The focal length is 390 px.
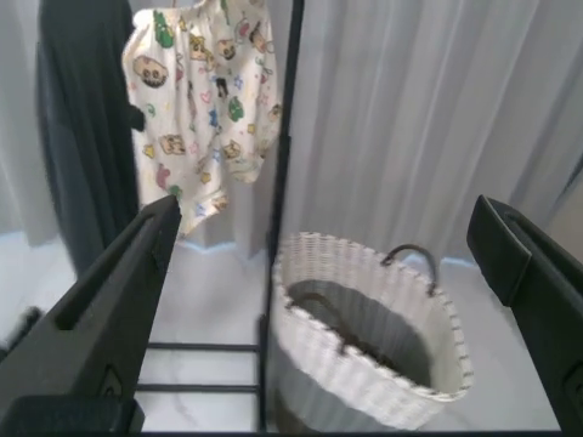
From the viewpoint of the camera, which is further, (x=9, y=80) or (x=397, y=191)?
(x=397, y=191)

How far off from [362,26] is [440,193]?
0.751 meters

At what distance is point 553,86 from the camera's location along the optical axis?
4.549ft

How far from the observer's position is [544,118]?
1454mm

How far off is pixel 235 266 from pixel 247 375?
0.491m

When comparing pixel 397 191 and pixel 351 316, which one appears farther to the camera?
pixel 397 191

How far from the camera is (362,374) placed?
0.723 meters

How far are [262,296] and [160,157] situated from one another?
2.963 feet

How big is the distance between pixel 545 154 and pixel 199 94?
1.488 metres

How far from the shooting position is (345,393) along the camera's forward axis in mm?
776

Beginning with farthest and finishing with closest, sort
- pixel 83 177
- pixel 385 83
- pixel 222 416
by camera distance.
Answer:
1. pixel 385 83
2. pixel 222 416
3. pixel 83 177

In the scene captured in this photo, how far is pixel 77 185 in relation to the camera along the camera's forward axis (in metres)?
0.592

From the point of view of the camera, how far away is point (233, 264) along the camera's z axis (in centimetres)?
158.7

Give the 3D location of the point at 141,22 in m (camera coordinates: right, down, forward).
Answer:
(-0.216, -0.283, 0.560)

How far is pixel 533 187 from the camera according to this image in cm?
166.0

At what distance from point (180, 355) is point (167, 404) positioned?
162mm

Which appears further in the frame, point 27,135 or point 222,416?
point 27,135

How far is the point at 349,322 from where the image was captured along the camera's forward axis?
3.621 ft

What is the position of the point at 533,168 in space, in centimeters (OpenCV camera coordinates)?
(100.7, -20.9, 159.0)

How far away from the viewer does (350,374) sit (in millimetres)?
740

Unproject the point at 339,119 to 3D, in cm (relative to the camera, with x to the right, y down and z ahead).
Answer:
(16.9, -34.7, 136.3)

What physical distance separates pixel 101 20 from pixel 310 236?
2.222ft

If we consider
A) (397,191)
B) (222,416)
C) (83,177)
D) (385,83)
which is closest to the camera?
(83,177)
